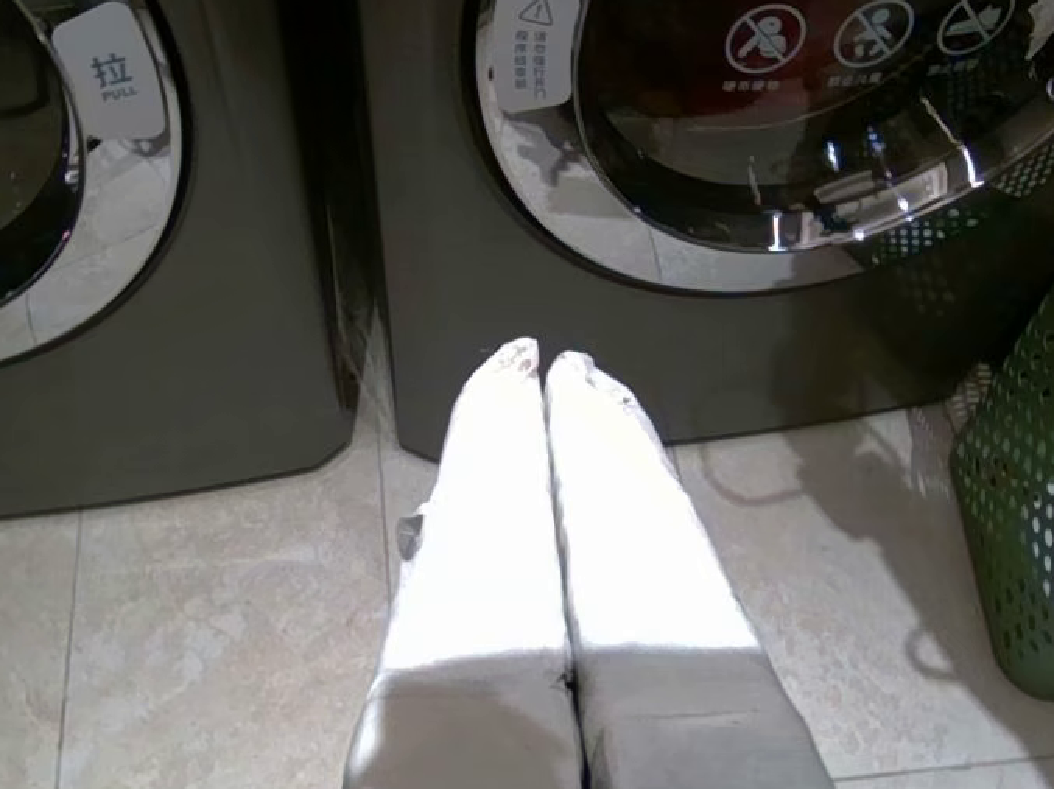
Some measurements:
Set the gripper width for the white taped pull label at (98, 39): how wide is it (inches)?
2.2
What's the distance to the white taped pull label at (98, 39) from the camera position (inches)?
24.5
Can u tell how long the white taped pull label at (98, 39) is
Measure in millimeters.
90
